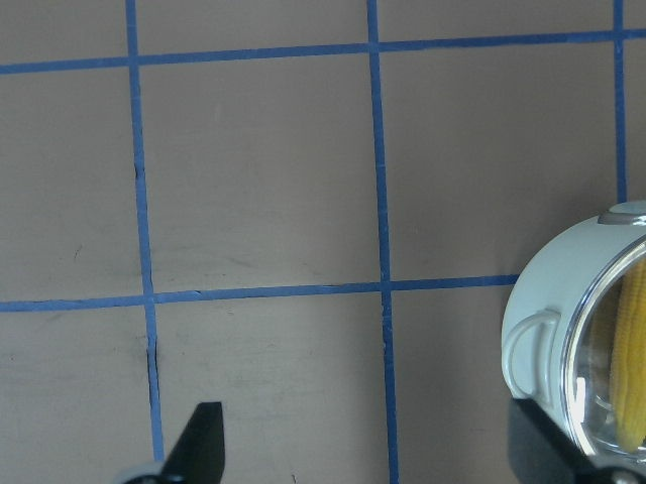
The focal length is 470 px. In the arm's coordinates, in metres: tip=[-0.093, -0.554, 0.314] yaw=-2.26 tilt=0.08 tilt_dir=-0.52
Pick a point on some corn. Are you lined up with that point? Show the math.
Corn: at (629, 347)
Where the gripper would land: (342, 292)
Error right in the image: about 0.243 m
Error up in the image: about -0.041 m
Image right, in the arm's axes = (cos(yaw), sin(yaw)) = (cos(-2.26), sin(-2.26)) = (-0.636, -0.772)
Image up, in the arm's axes = (-sin(yaw), cos(yaw)) = (0.772, -0.636)
Move = error right * image right + error up * image up = 0.243 * (-0.636, -0.772) + (-0.041) * (0.772, -0.636) = (-0.186, -0.162) m
Target = tip + move = (-0.093, -0.554) + (-0.186, -0.162) = (-0.279, -0.716) m
Distance to move = sqrt((-0.186)^2 + (-0.162)^2) = 0.247 m
Lined up (within 0.02 m)? 0.247 >= 0.02, so no
